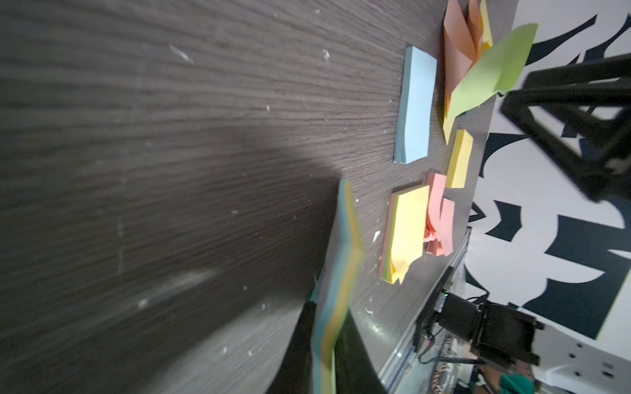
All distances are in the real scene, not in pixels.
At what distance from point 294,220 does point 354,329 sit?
0.164 feet

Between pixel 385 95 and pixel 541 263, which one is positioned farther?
pixel 541 263

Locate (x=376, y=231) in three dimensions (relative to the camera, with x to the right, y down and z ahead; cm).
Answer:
(4.5, 3.2, 18.0)

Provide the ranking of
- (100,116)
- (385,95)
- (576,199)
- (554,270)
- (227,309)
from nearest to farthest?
(100,116)
(227,309)
(385,95)
(576,199)
(554,270)

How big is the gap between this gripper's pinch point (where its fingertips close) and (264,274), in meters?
0.030

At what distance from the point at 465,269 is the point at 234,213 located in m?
0.807

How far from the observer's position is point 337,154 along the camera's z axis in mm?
120

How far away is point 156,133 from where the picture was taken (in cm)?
6.0

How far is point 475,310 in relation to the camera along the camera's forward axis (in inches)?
15.29

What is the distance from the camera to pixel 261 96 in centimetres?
8.1

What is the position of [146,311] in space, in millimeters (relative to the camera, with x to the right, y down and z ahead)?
(-53, 35, 66)

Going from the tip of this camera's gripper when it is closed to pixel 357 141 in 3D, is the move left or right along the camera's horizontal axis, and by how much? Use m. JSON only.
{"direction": "right", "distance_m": 0.022}

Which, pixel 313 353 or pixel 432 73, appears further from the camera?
pixel 432 73

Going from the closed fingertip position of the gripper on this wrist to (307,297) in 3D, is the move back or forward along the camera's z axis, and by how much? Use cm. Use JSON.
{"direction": "forward", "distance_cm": 3.2}

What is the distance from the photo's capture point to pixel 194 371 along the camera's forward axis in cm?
8.4

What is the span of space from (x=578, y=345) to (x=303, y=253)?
0.436 m

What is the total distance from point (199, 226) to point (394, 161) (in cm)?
14.4

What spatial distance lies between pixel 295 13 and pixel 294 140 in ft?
0.145

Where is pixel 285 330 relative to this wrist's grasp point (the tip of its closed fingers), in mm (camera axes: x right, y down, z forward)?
(-20, 21, 24)

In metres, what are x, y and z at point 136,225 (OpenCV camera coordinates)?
(-0.051, 0.009, 0.061)

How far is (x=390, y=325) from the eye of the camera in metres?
0.264

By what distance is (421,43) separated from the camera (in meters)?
0.167

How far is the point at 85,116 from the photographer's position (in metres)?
0.050

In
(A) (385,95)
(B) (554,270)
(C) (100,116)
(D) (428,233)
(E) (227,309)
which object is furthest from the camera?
(B) (554,270)

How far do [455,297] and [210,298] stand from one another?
0.465 metres

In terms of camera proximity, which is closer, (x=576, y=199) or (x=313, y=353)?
(x=313, y=353)

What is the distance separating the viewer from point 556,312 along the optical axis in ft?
1.837
